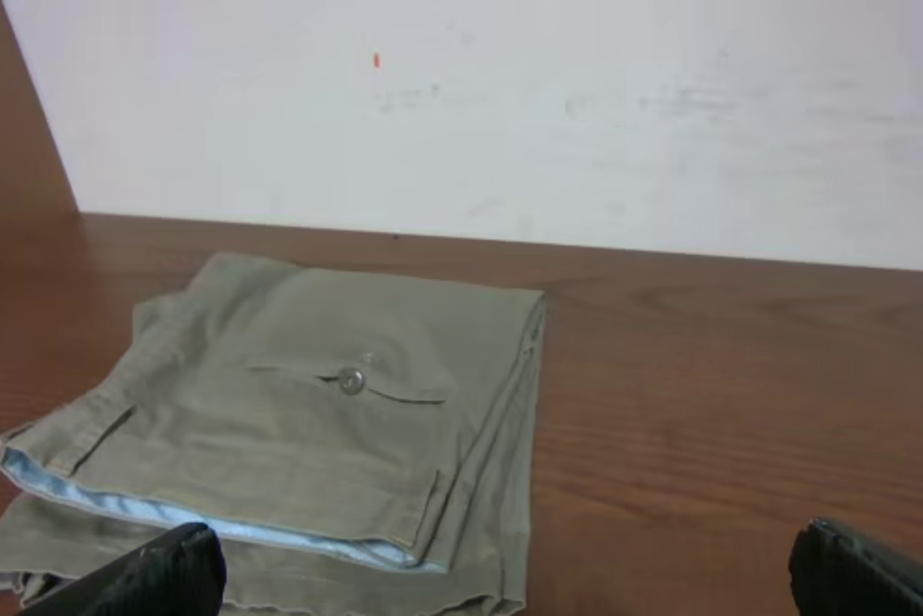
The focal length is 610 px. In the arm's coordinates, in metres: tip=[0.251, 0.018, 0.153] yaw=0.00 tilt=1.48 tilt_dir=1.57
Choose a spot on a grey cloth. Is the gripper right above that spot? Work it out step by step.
Grey cloth: pixel (352, 474)
Where the gripper would land: below the picture
Gap right in the picture ≈ -0.072 m
Gap up in the picture ≈ 0.160 m
Picture right, in the arm's axes = (cos(yaw), sin(yaw)) = (cos(0.00), sin(0.00)) = (1.000, 0.000)
Picture up, in the arm's axes = (-sin(yaw), cos(yaw)) = (0.000, 1.000)
Move = gap right × picture right + gap up × picture up = -0.072 × (1.000, 0.000) + 0.160 × (0.000, 1.000) = (-0.072, 0.160) m
Target = tip + move = (0.251, 0.018) + (-0.072, 0.160) = (0.179, 0.178) m
Distance to move = √((-0.072)² + 0.160²) = 0.175 m
Lined up (within 0.02 m)? 0.175 ≥ 0.02, so no
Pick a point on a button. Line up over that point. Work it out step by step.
Button: pixel (349, 375)
Where the gripper would land: below the picture
Gap right in the picture ≈ -0.092 m
Gap up in the picture ≈ 0.240 m
Picture right, in the arm's axes = (cos(yaw), sin(yaw)) = (cos(0.00), sin(0.00)) = (1.000, 0.000)
Picture up, in the arm's axes = (-sin(yaw), cos(yaw)) = (0.000, 1.000)
Move = gap right × picture right + gap up × picture up = -0.092 × (1.000, 0.000) + 0.240 × (0.000, 1.000) = (-0.092, 0.240) m
Target = tip + move = (0.251, 0.018) + (-0.092, 0.240) = (0.159, 0.258) m
Distance to move = √((-0.092)² + 0.240²) = 0.257 m
Already lined up (within 0.02 m)? 0.257 ≥ 0.02, so no
